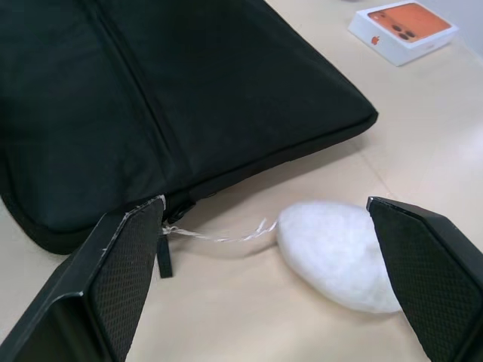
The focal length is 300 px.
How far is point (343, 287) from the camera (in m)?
0.17
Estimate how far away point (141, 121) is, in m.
0.19
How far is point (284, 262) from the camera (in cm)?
18.8
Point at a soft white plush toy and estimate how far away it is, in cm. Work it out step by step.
Location: (327, 239)
Opposite edges: (315, 201), (350, 308)
Apparent span = √((350 − 315)² + (308 − 201)²) = 113 px
Physical span ≈ 6.8 cm
Depth = focal length × physical span ÷ apparent span = 300 × 6.8 ÷ 113 = 18.1 cm
